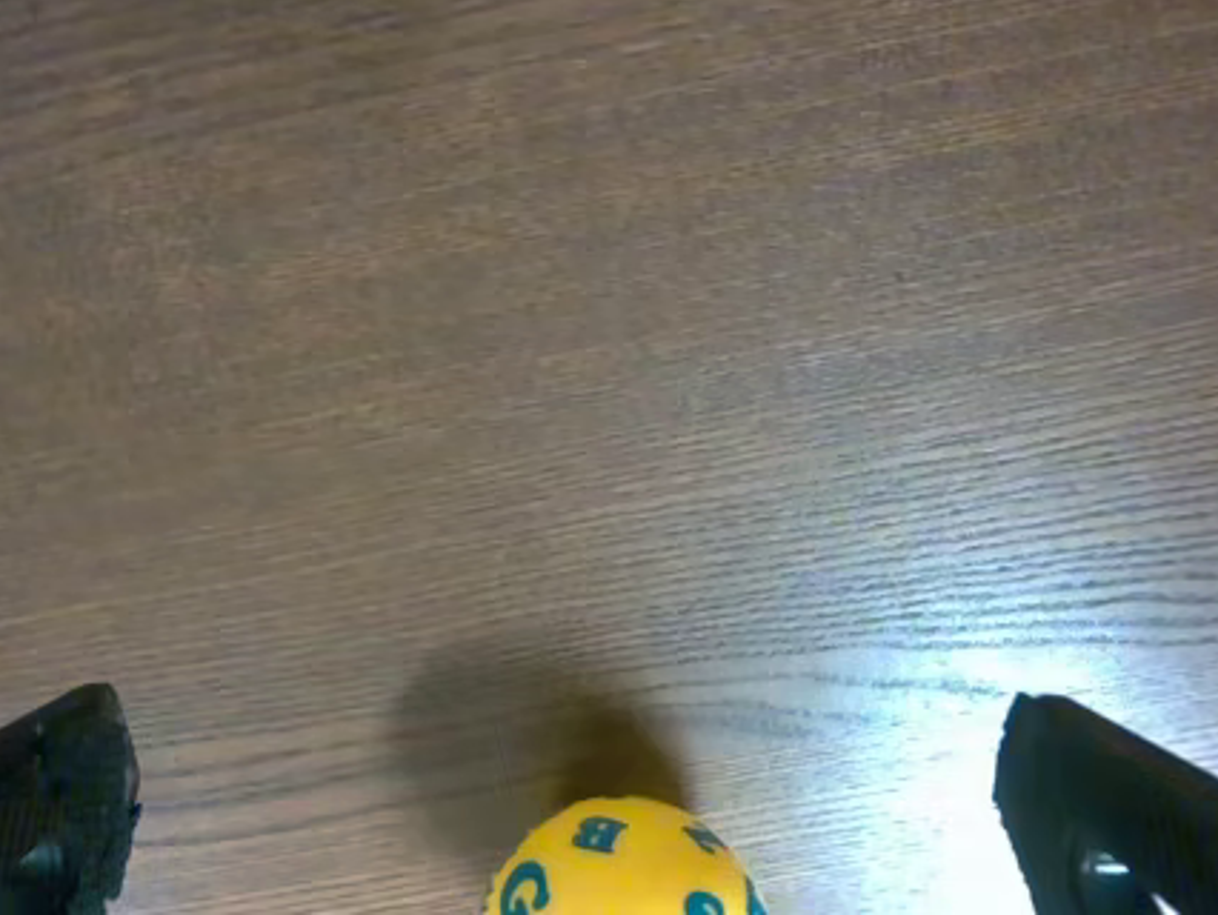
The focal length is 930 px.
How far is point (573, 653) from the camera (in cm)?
23.0
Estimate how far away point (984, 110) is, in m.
0.21
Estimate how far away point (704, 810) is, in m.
0.24
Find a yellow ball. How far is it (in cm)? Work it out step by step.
Pixel: (627, 859)
Edge pixels: (513, 856), (733, 856)
Apparent size = 733 - 513 = 220 px
Actual size ≈ 4.8 cm
Distance = focal length · actual size / apparent size = 930 · 4.8 / 220 = 20.3 cm
